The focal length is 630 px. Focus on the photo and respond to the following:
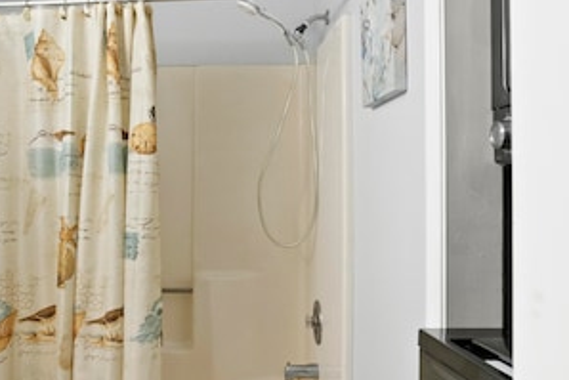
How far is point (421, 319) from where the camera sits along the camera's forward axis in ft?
4.92

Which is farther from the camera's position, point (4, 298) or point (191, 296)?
point (191, 296)

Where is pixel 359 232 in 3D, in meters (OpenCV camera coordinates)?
(0.24, 0.14, 2.17)

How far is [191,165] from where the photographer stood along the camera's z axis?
300 centimetres

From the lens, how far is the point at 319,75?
2800mm

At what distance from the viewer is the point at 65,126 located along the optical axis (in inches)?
82.2

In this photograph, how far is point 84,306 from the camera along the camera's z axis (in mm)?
2061

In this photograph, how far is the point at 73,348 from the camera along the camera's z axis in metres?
2.08

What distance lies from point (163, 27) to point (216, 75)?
1.39 feet

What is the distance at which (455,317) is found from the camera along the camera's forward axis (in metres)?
1.35

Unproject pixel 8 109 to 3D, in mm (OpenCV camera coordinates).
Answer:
(-967, -281, 2106)

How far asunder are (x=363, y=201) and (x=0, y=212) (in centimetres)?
123

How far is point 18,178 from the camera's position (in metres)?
2.09

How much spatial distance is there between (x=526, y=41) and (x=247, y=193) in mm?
2461

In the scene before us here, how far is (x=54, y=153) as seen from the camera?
2.09 m

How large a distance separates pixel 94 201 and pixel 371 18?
106cm

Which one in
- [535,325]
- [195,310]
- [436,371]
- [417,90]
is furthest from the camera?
[195,310]

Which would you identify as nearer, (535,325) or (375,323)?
(535,325)

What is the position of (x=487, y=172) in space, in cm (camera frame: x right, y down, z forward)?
(41, -3, 135)

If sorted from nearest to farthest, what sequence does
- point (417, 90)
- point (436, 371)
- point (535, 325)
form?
point (535, 325) → point (436, 371) → point (417, 90)

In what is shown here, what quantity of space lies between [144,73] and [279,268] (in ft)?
4.20

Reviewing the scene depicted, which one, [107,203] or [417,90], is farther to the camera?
[107,203]

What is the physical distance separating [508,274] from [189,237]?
6.50 feet
